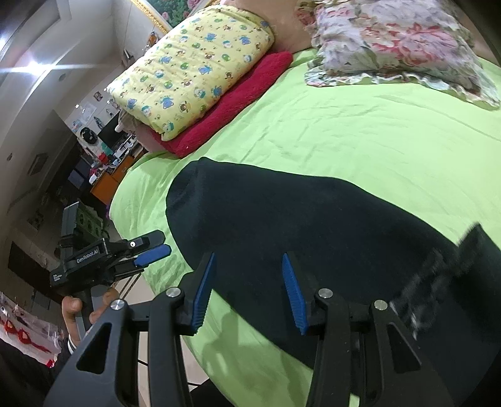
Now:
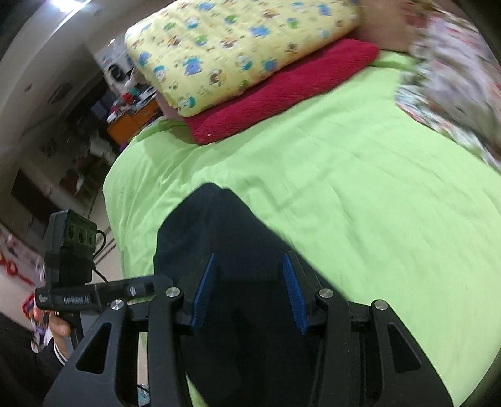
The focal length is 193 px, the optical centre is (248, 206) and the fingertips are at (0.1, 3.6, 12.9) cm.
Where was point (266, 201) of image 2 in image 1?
[232, 162]
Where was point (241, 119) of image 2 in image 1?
[206, 130]
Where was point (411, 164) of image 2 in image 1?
[316, 109]
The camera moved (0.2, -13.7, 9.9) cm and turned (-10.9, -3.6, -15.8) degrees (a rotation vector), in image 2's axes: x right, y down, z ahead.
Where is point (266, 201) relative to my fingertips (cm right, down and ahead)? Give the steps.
Same point in image 1: (232, 162)
Lens distortion: small
With the camera's turn undone = (232, 162) rotated by (10.9, 3.6, 15.8) degrees = (262, 120)
Parallax in y = 120 - 201 = -81 px
Pixels from centre = 120 - 206 = -86 px
Depth = (focal length * move down - pixels from centre * move ahead) / parallax = (193 * (-13.7) - (-86) * 9.9) / (-81) = (-2644.1 - (-851.4)) / (-81) = -1792.7 / (-81) = 22.1 cm
Right of the camera = (x - centre x) * depth / focal length = (266 - 248) * 22.1 / 193 = 2.1 cm
Down from the camera = (y - centre y) * depth / focal length = (201 - 206) * 22.1 / 193 = -0.6 cm
Offset = (right, down, depth) - fingertips = (2.1, -0.6, 22.1) - (0.1, 3.6, 12.9) = (2.0, -4.2, 9.2) cm
Between the fingers? no
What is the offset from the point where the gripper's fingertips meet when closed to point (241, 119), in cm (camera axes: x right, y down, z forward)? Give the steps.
Same point in image 1: (206, 130)
Lens distortion: small
With the camera's turn undone = (206, 130) rotated by (10.9, 3.6, 15.8) degrees = (244, 77)
Parallax in y = 77 - 119 = -42 px
Pixels from centre = 77 - 206 = -129 px
Depth = (focal length * move down - pixels from centre * move ahead) / parallax = (193 * (-13.7) - (-129) * 9.9) / (-42) = (-2644.1 - (-1277.1)) / (-42) = -1367 / (-42) = 32.5 cm
Right of the camera ~ -1.2 cm
Down from the camera ~ -15.8 cm
Offset = (right, down, depth) - fingertips = (-1.2, -15.8, 32.5) - (0.1, 3.6, 12.9) = (-1.3, -19.4, 19.6) cm
Between the fingers? no
